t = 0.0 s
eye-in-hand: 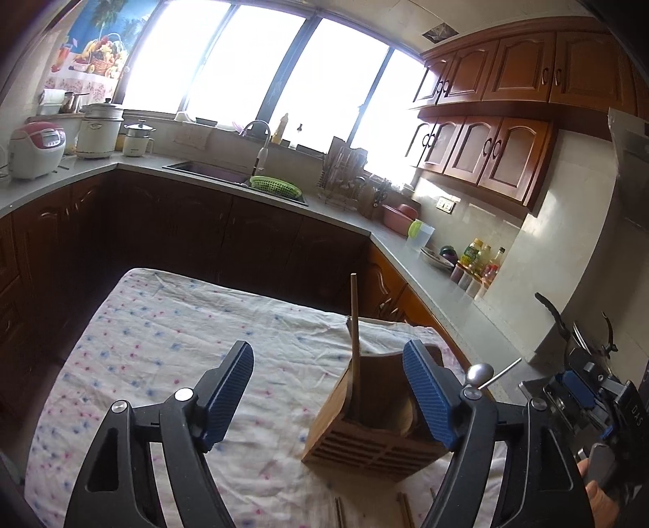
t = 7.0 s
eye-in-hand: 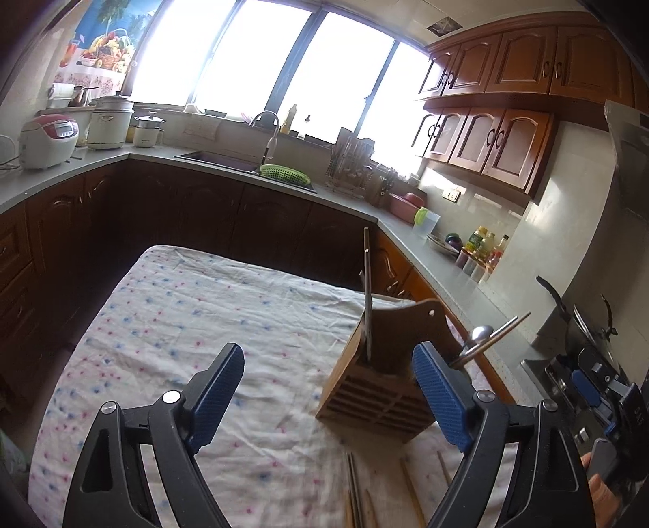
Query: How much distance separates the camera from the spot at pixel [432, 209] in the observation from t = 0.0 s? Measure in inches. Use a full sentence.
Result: The spot at pixel [432, 209] in the observation from t = 0.0 s appears at a camera distance of 67.9 inches.
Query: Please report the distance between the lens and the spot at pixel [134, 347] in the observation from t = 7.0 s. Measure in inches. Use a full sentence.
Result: From the lens, the spot at pixel [134, 347] in the observation from t = 7.0 s is about 9.5 inches away.
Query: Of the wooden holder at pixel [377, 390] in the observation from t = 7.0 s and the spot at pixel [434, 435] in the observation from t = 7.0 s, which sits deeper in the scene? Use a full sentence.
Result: Between the wooden holder at pixel [377, 390] in the observation from t = 7.0 s and the spot at pixel [434, 435] in the observation from t = 7.0 s, the object deeper in the scene is the spot at pixel [434, 435] in the observation from t = 7.0 s.
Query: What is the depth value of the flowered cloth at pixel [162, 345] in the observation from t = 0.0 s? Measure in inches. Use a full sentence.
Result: The depth at the flowered cloth at pixel [162, 345] in the observation from t = 0.0 s is 11.4 inches.
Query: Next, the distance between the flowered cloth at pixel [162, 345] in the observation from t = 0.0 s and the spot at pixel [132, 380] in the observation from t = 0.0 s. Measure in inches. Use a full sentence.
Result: From the flowered cloth at pixel [162, 345] in the observation from t = 0.0 s to the spot at pixel [132, 380] in the observation from t = 0.0 s it is 2.9 inches.
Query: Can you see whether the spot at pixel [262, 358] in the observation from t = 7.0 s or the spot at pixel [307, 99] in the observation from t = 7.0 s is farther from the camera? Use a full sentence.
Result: Of the spot at pixel [262, 358] in the observation from t = 7.0 s and the spot at pixel [307, 99] in the observation from t = 7.0 s, the more distant from the viewpoint is the spot at pixel [307, 99] in the observation from t = 7.0 s.
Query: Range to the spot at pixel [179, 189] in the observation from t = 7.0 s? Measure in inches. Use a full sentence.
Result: Relative to the camera, the spot at pixel [179, 189] in the observation from t = 7.0 s sits at a depth of 39.3 inches.
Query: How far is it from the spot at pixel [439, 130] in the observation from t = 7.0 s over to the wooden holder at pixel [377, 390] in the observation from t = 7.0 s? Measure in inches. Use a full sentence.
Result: The Euclidean distance from the spot at pixel [439, 130] in the observation from t = 7.0 s to the wooden holder at pixel [377, 390] in the observation from t = 7.0 s measures 74.6 inches.
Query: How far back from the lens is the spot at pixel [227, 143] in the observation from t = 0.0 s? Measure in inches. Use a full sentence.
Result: The spot at pixel [227, 143] in the observation from t = 0.0 s is at a depth of 54.5 inches.
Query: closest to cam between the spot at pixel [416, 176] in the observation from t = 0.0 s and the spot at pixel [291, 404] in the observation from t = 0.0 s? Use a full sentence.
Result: Looking at the spot at pixel [416, 176] in the observation from t = 0.0 s and the spot at pixel [291, 404] in the observation from t = 0.0 s, the camera sits closer to the spot at pixel [291, 404] in the observation from t = 0.0 s.
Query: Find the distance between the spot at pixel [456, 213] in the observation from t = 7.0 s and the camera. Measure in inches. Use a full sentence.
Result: The distance between the lens and the spot at pixel [456, 213] in the observation from t = 7.0 s is 61.8 inches.
